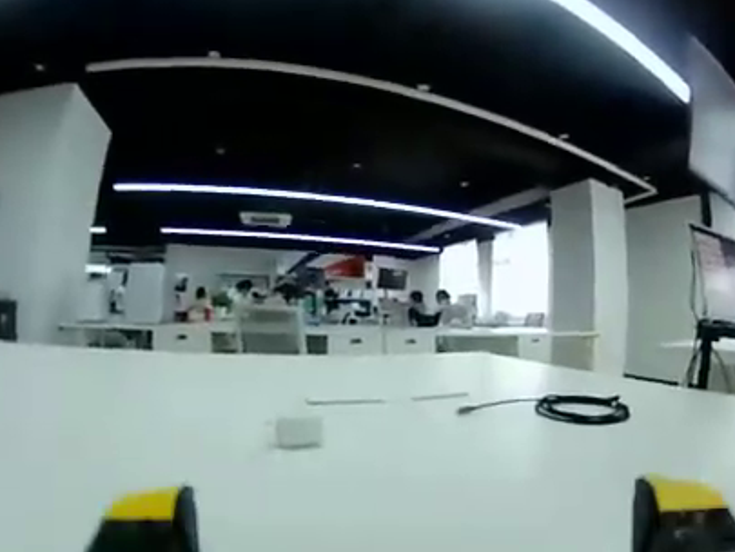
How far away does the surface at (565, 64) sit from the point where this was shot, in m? Around 2.378 metres.
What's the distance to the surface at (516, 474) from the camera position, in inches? Around 12.0 inches.
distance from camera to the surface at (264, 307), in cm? Around 229.0 centimetres.
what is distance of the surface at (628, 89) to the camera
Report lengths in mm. Around 2443 millimetres.
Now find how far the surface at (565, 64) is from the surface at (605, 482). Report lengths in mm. Around 3114 millimetres.
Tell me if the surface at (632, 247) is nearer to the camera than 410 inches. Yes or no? Yes.
